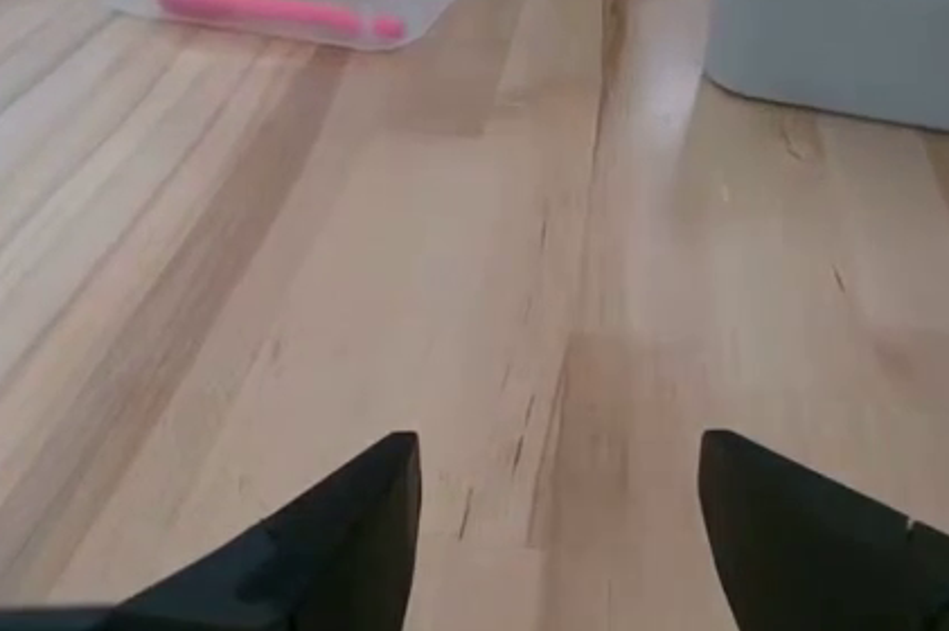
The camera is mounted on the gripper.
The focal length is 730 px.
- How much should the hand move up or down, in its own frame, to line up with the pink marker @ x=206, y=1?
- up: 0.091 m
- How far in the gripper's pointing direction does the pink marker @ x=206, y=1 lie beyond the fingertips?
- 0.292 m
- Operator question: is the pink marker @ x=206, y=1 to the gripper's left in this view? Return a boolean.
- true
